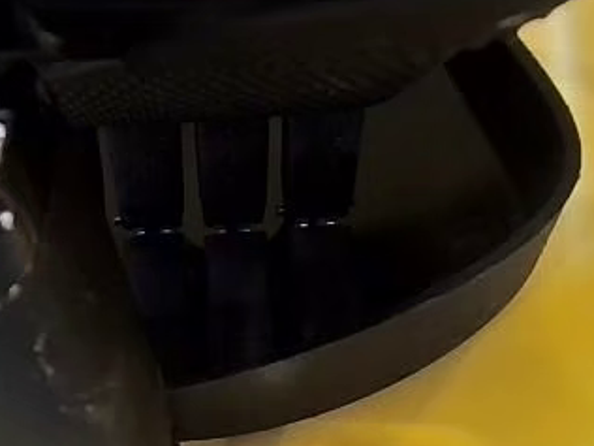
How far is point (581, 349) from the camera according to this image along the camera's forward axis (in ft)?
0.402

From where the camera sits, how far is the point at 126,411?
6.0cm

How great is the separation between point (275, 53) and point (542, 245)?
8.7 centimetres

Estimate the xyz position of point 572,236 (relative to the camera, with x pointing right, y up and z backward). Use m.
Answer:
(0.062, -0.004, -0.150)

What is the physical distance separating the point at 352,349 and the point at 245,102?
5.1 centimetres

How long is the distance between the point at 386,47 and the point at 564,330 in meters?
0.085

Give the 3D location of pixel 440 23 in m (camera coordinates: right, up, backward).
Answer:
(0.013, 0.019, -0.064)

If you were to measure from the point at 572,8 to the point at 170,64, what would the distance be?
23.7cm

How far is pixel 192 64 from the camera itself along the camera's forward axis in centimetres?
6.3

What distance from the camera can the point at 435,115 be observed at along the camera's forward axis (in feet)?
0.545

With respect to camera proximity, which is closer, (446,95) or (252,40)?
(252,40)

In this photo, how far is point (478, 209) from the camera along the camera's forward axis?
14.8cm

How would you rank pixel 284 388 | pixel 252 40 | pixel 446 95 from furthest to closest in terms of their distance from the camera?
pixel 446 95 > pixel 284 388 > pixel 252 40

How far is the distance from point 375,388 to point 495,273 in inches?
1.22

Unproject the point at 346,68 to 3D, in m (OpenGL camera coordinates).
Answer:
(0.005, 0.017, -0.069)

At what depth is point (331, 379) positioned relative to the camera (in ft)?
0.345

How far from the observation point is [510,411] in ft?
0.375

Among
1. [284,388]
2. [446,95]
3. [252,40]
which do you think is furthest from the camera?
[446,95]

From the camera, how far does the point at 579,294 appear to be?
0.442 ft

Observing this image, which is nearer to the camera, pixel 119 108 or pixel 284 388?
pixel 119 108

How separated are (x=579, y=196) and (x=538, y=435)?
73mm

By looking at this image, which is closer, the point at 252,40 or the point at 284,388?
the point at 252,40

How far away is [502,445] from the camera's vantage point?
0.109 meters
